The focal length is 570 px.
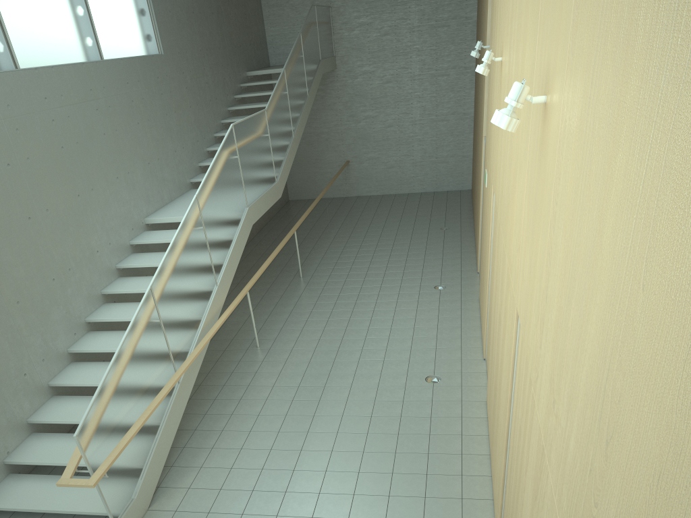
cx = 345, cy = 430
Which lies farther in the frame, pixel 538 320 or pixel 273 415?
pixel 273 415

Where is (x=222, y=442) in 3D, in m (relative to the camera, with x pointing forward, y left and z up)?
(6.12, 1.31, -0.13)

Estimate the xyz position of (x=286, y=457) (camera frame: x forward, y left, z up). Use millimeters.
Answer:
(5795, 597, -274)

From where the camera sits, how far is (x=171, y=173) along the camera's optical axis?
29.1 ft

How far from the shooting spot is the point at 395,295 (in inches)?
356

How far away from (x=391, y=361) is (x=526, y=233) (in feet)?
14.1

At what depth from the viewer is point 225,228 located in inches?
278

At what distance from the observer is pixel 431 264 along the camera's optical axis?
33.1 ft

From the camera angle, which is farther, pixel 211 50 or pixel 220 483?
pixel 211 50

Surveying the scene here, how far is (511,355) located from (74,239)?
17.9 feet

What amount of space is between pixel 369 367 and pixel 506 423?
11.3ft

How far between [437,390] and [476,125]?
7.37 meters

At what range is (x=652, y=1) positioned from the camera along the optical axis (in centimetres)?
108

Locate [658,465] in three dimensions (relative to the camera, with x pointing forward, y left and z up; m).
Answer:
(1.01, -0.55, -0.06)

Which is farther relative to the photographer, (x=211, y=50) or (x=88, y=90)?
(x=211, y=50)

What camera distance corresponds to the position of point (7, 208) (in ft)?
18.5

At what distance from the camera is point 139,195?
26.2ft

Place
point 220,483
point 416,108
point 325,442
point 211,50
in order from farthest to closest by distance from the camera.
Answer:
point 416,108
point 211,50
point 325,442
point 220,483

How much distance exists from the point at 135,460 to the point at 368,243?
25.4 ft

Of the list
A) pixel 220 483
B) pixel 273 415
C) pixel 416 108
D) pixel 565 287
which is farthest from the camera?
pixel 416 108

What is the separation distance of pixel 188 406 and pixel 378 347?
257cm

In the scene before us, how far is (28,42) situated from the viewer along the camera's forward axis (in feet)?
19.4

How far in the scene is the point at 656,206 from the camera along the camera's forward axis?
41.1 inches
